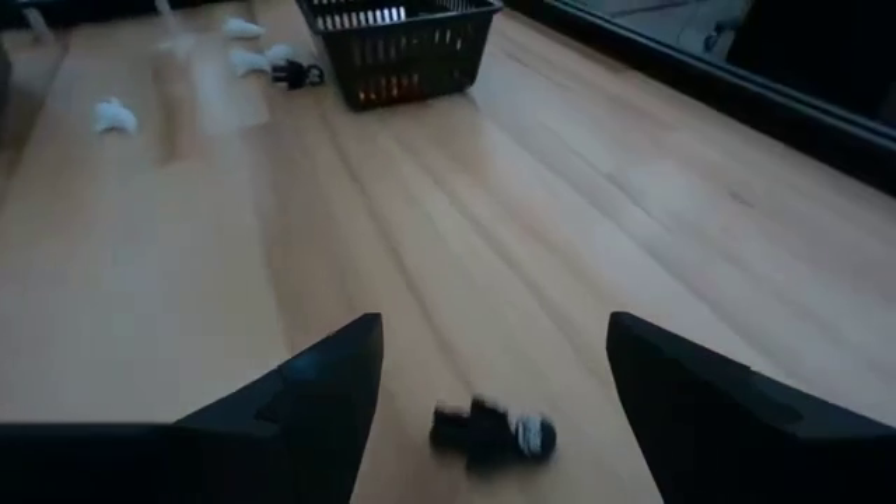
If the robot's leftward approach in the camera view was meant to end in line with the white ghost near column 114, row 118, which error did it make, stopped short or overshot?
Stopped short.
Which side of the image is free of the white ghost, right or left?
Right.
